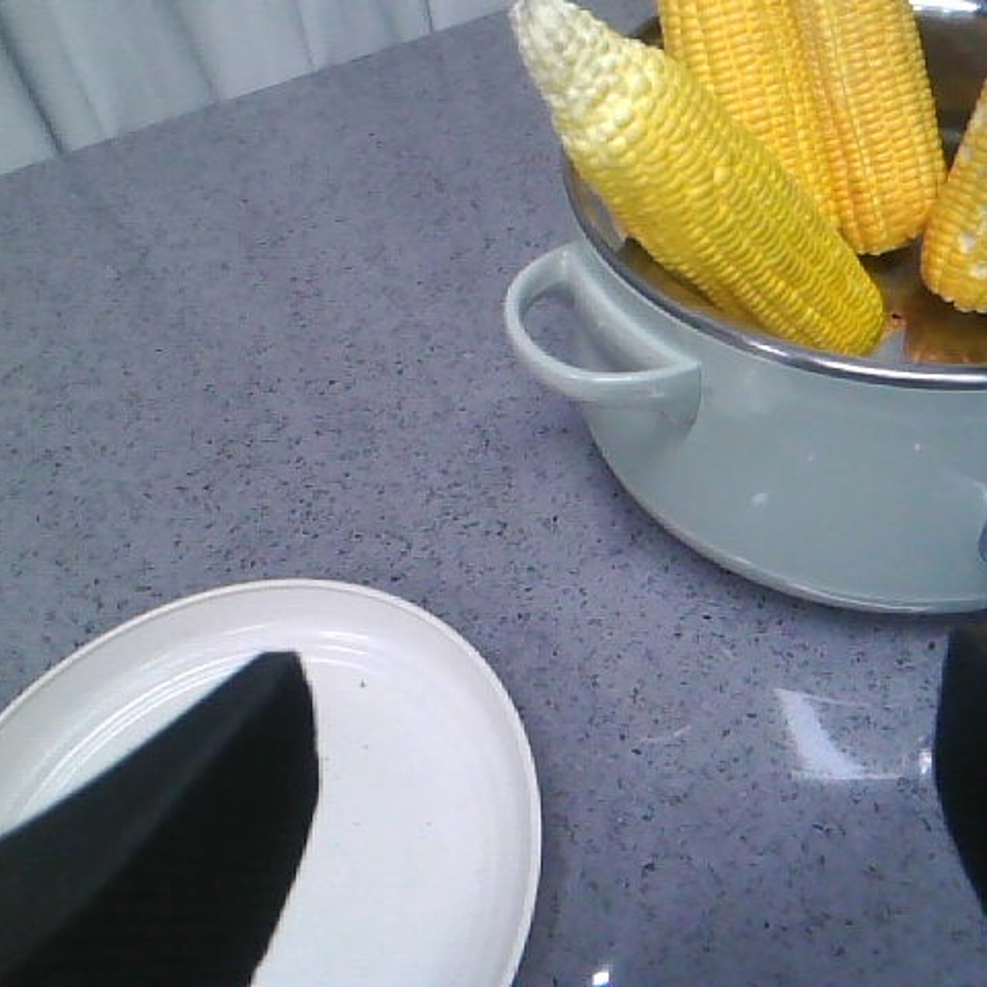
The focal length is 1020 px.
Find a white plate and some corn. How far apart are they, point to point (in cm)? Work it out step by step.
White plate: pixel (416, 883), depth ≈ 31.8 cm
Corn: pixel (677, 169), depth ≈ 28.7 cm
Gap across the image ≈ 22.7 cm
Depth gap = 31.8 - 28.7 = 3.1 cm
Distance = √(gap across the image² + depth gap²) = √(22.7² + 3.1²) = 22.9 cm
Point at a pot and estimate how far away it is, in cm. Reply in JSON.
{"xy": [883, 482], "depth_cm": 29.8}
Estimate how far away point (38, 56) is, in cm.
58.1
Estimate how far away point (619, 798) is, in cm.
34.0
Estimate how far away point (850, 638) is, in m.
0.372
